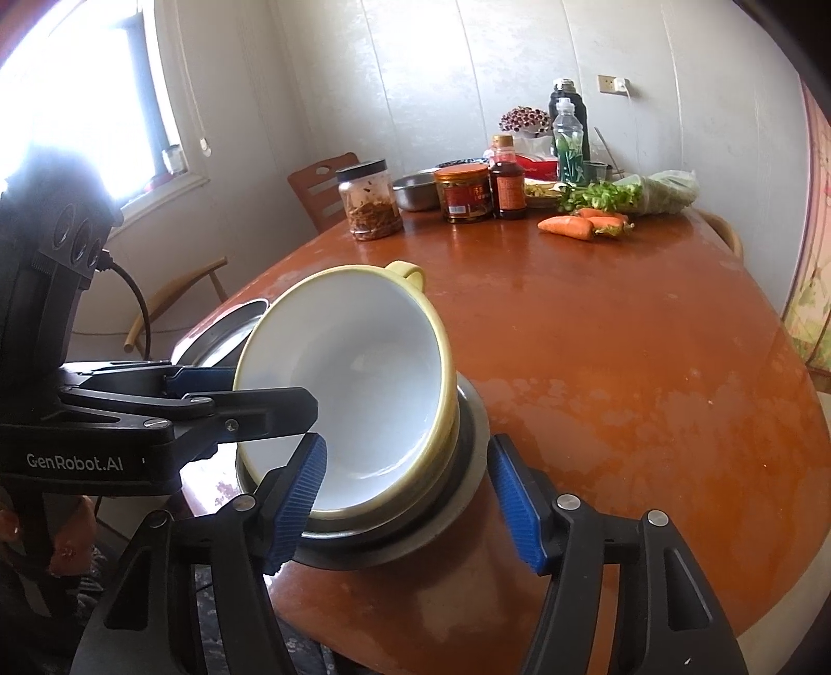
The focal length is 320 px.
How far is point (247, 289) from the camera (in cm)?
50.5
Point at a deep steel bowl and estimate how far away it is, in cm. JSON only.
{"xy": [416, 193], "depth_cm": 59.1}
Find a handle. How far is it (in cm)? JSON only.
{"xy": [402, 268], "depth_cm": 15.0}
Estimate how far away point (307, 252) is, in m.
0.575
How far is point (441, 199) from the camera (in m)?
0.522
